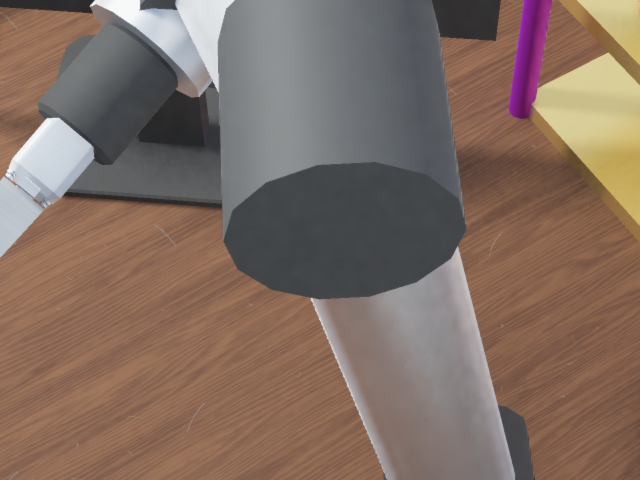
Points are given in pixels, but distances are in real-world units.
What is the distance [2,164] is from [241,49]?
0.67 meters

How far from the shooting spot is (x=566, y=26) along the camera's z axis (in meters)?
1.33

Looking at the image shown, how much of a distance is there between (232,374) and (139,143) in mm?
229

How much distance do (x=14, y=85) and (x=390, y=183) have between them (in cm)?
78.4

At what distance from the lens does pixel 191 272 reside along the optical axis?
1194 mm

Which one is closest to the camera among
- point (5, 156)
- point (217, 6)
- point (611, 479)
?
point (217, 6)

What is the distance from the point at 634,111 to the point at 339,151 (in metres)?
0.73

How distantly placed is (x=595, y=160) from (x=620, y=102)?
6.6 cm

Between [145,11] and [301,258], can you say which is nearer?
[301,258]

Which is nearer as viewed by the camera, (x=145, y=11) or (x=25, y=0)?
(x=145, y=11)

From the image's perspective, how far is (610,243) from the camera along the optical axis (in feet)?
3.95

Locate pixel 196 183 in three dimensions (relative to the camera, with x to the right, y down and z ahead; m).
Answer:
(-0.100, -0.046, 1.231)

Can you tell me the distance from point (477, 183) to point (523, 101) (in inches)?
3.22

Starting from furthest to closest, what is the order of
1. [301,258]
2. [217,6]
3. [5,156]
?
[5,156], [217,6], [301,258]

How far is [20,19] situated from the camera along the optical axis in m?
1.35

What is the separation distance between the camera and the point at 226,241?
2.004 ft

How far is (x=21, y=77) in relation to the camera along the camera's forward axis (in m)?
1.31

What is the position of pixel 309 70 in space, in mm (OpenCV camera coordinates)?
(-4, -67, 598)

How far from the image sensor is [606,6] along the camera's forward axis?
1.12 metres

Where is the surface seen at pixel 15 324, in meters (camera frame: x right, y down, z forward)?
(-0.235, 0.065, 1.170)

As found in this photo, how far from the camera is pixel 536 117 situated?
126.5 cm

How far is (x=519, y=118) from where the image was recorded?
4.188 ft
